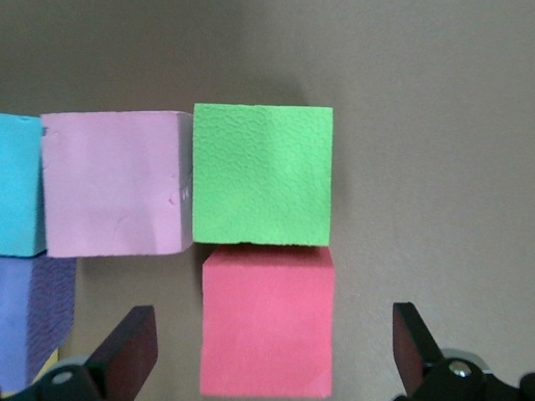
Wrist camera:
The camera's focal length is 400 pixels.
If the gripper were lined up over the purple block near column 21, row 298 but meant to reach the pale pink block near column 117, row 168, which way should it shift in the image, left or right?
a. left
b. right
b
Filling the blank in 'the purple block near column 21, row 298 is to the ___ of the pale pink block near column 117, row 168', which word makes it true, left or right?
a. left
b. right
a
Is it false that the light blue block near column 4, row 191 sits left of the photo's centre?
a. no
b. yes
a
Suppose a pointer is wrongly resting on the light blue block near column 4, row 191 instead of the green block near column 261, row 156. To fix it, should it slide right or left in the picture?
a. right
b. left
a
